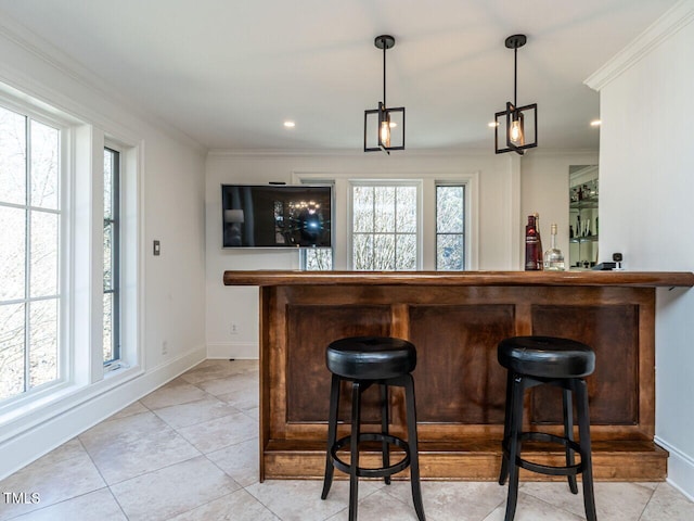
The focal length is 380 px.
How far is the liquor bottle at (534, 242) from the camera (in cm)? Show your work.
Endpoints: (533, 214), (533, 270)
Real size ≈ 30.9 cm
Size in pixels = 270 - 214 = 56 px
Distance from the camera = focal length × real size / size in pixels = 380 × 30.9 / 56 = 209.7 cm
